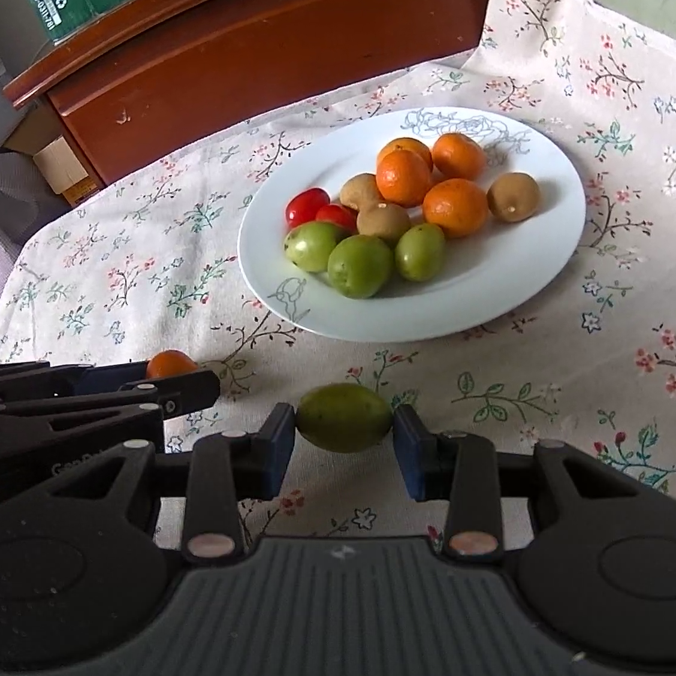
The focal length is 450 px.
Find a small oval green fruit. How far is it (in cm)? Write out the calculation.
Position in the image: (343, 416)
Opposite edges: (344, 382), (344, 453)
Size in the image = 453 - 382 = 71 px
True size ≈ 2.3 cm
Distance from the camera = focal length * true size / size in the image = 450 * 2.3 / 71 = 14.6 cm
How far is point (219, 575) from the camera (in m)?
0.050
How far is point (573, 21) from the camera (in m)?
0.248
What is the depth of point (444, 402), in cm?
18.2
